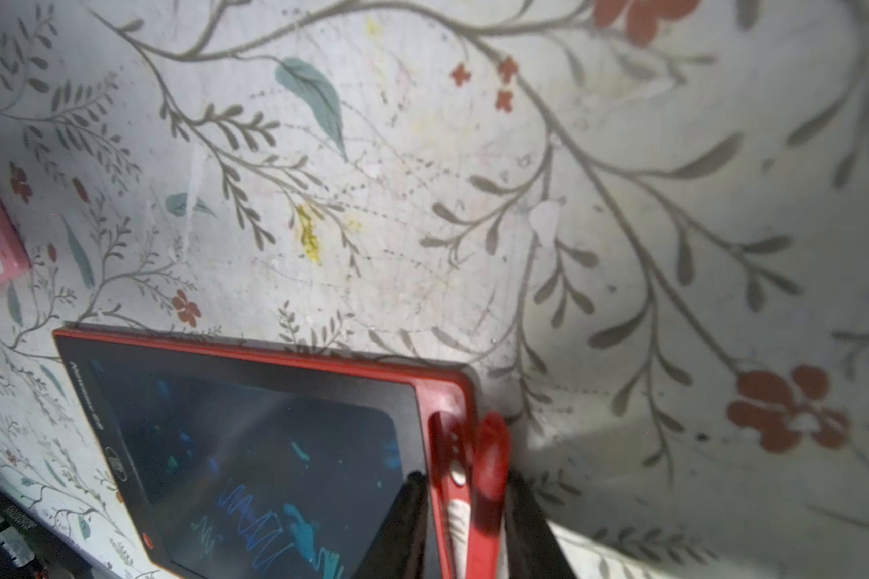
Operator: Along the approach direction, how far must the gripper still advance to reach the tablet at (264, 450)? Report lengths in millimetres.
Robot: 27 mm
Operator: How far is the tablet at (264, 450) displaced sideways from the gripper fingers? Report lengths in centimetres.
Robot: 7.7 cm left
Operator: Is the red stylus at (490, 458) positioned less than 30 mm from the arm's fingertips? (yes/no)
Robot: yes
